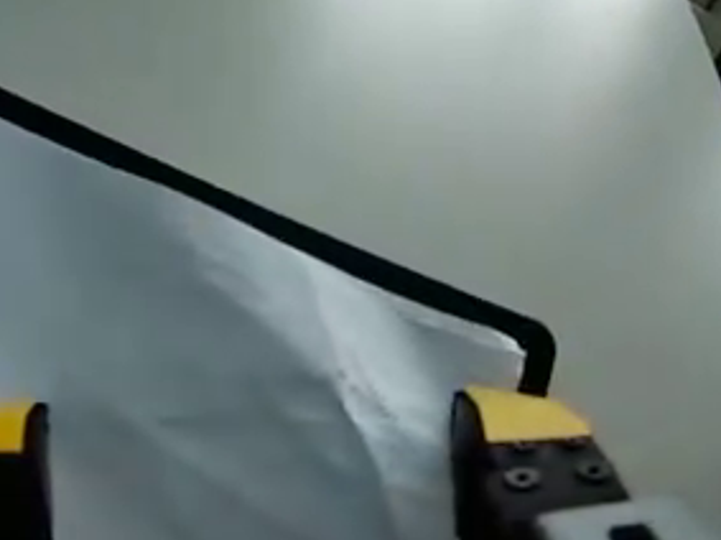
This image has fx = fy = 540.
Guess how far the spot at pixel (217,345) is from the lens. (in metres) 0.130 meters
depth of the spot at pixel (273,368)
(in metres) 0.128 meters
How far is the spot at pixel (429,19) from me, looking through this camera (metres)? 0.250 meters
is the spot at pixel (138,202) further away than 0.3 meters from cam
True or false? false
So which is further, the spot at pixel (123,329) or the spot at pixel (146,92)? the spot at pixel (146,92)
